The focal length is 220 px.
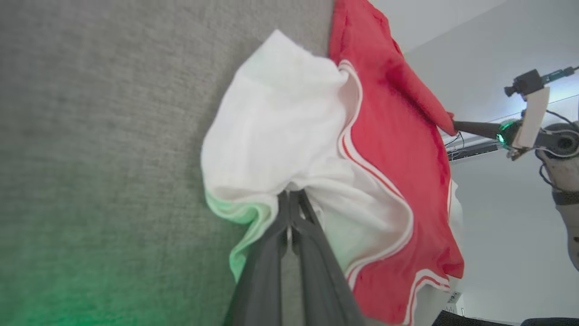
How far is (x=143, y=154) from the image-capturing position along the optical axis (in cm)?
6.8

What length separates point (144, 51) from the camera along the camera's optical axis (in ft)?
0.24

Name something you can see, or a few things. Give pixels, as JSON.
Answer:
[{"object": "pale wall", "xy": [497, 218]}, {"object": "garment", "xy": [317, 149]}]

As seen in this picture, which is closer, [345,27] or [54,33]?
[54,33]

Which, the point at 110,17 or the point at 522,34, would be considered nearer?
the point at 110,17

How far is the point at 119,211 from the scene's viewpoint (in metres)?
0.06

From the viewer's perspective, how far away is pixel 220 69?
0.302ft

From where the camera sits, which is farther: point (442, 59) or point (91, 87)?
point (442, 59)

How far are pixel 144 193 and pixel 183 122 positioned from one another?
0.089 ft

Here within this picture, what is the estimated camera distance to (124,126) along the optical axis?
65mm

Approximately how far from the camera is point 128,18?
0.232 feet

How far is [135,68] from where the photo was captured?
0.07 meters

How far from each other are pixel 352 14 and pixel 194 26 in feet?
0.50

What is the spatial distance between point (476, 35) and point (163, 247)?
868 mm

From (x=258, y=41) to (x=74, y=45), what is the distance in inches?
2.83

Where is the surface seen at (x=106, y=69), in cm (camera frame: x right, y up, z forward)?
(-5.4, 2.6, 6.4)

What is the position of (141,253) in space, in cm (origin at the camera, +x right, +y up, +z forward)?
(-4.4, -2.9, 6.6)

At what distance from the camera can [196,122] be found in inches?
3.25
